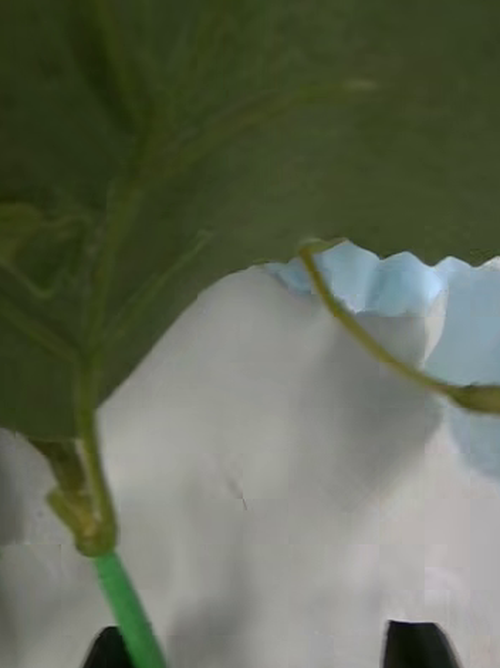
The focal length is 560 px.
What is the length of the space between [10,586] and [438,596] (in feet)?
0.290

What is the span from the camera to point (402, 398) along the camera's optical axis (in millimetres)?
104

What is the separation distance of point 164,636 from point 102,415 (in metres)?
0.048

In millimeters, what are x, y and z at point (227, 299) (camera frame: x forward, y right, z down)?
(105, -4, -6)

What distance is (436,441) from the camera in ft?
0.340

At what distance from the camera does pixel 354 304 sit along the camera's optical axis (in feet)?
0.337

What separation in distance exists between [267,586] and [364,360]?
5.0 centimetres

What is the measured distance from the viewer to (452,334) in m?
0.102

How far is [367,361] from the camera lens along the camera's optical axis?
104 mm

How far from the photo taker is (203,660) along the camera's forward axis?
0.370 feet

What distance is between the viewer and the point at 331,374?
105 mm

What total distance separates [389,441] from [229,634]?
5.2cm

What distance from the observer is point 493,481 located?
10.3 cm

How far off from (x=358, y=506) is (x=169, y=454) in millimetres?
38

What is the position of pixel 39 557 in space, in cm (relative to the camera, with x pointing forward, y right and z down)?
(11.4, -4.4, 4.7)

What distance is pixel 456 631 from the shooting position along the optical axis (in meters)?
0.107

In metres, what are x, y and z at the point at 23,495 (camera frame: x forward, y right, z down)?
(0.113, -0.047, 0.033)

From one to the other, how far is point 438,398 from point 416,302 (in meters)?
0.018
